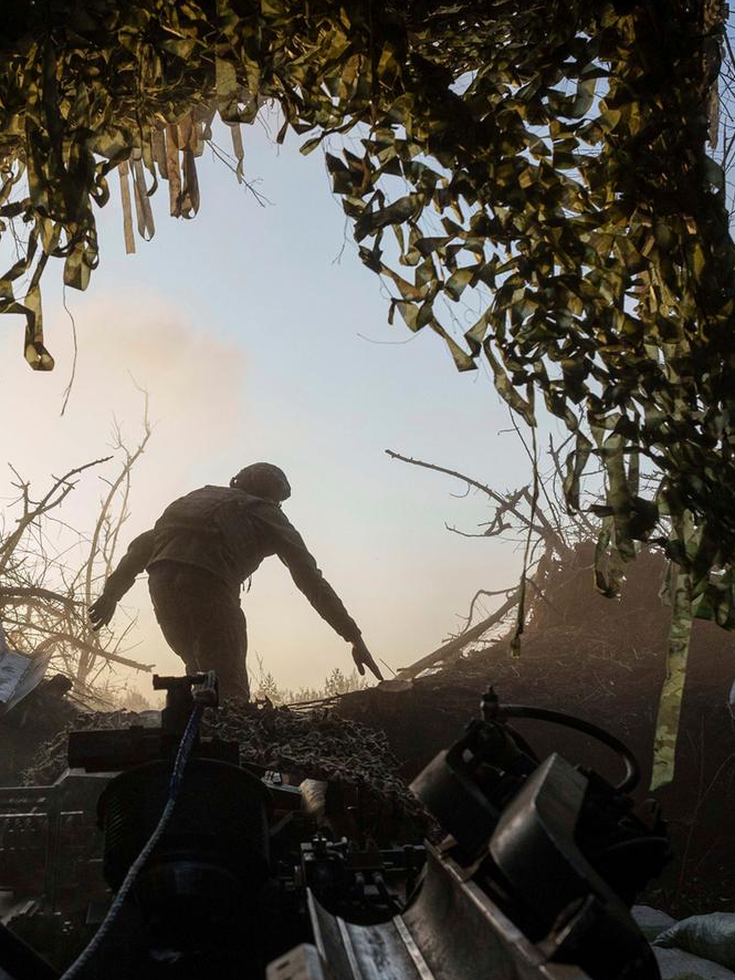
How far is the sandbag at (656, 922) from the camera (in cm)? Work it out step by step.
Edge pixels: (636, 905), (662, 935)
Real span ≈ 22.7 cm
Apparent span = √((662 - 636)² + (935 - 905)²) = 40 px
Focal length ≈ 980 px
Distance from the camera = focal length · real span / apparent span = 980 · 22.7 / 40 = 556.1 cm
